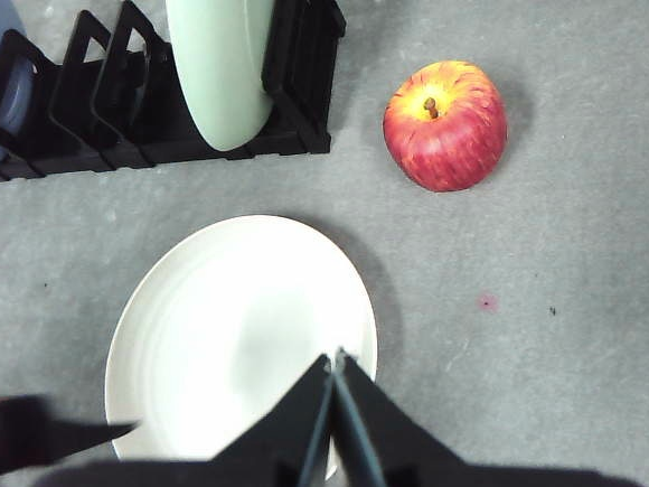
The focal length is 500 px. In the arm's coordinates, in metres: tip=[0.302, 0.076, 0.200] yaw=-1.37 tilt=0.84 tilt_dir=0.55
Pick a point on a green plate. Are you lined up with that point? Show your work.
Green plate: pixel (218, 67)
Spot straight below the gripper: (450, 430)
Offset right in the image: about -0.087 m
Offset up in the image: about 0.175 m
Image right, in the arm's axes = (cos(yaw), sin(yaw)) = (cos(-1.37), sin(-1.37)) = (0.199, -0.980)
Image up, in the arm's axes = (-sin(yaw), cos(yaw)) = (0.980, 0.199)
Move = offset right * image right + offset up * image up = -0.087 * (0.199, -0.980) + 0.175 * (0.980, 0.199) = (0.154, 0.120) m
Goal = tip + move = (0.302, 0.076) + (0.154, 0.120) = (0.456, 0.196) m
Distance to move = sqrt(0.154^2 + 0.120^2) = 0.195 m
Lined up (within 0.02 m)? 0.195 >= 0.02, so no
